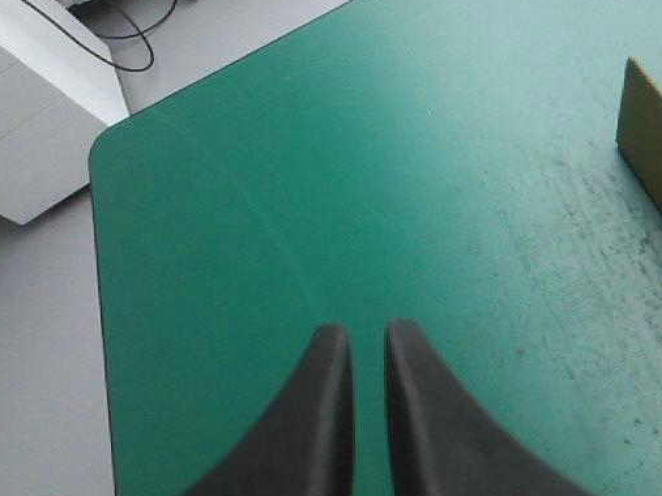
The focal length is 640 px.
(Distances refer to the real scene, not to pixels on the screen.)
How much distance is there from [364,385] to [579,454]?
0.145m

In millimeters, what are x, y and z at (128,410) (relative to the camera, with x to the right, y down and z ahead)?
(-159, 128, 533)

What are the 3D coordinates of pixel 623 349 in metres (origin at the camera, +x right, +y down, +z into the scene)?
(0.183, 0.063, 0.405)

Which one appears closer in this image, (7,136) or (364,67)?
(364,67)

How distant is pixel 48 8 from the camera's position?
1.594 m

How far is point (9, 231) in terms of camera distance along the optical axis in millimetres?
1792

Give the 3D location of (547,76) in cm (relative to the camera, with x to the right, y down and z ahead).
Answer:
(16.7, -13.3, 48.6)

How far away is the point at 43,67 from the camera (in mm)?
1424

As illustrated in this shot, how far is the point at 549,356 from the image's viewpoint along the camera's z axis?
422 millimetres

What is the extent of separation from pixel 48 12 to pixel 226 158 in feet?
4.113

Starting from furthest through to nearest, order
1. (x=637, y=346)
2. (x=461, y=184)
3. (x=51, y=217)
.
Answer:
(x=51, y=217), (x=461, y=184), (x=637, y=346)

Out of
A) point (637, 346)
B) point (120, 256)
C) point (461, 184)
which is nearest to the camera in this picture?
point (637, 346)

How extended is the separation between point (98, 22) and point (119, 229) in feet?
5.272

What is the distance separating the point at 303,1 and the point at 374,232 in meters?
1.315

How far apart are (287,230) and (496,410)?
0.709 feet

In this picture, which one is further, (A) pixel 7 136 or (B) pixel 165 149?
(A) pixel 7 136

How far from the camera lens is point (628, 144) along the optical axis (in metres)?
0.426

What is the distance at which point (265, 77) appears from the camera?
0.603 metres

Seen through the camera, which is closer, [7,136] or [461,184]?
[461,184]

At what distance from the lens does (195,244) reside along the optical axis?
566 millimetres

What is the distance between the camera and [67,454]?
4.793 ft

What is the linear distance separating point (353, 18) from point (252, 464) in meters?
0.562

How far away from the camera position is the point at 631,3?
0.478m
